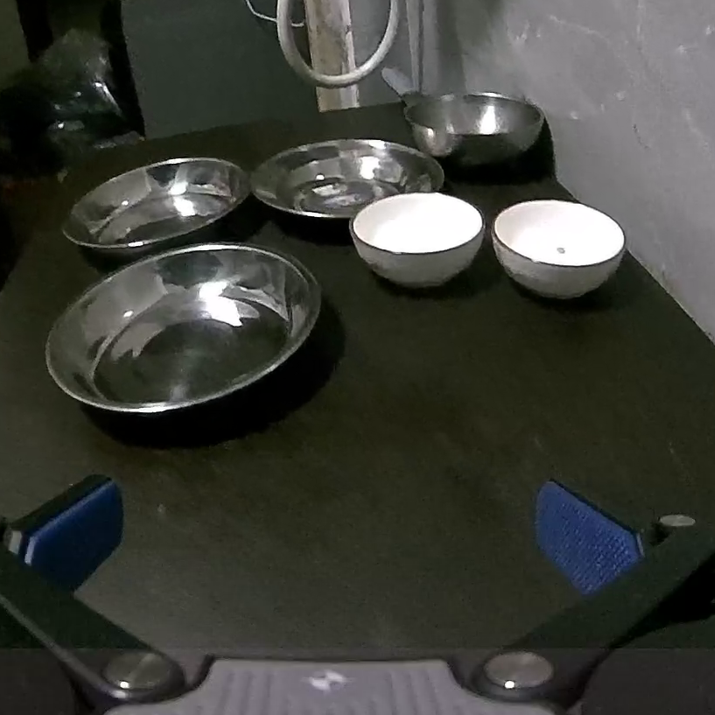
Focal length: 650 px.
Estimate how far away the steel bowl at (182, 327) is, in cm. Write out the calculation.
Physical size ≈ 16.2 cm
Opposite edges: (49, 370), (318, 285)
Size in pixels = √((318 − 49)² + (370 − 285)²) = 282 px
Distance from the camera = focal length × physical size ÷ size in pixels = 650 × 16.2 ÷ 282 = 37.3 cm
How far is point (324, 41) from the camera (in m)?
0.948
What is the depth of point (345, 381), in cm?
35.9
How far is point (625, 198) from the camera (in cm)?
44.2
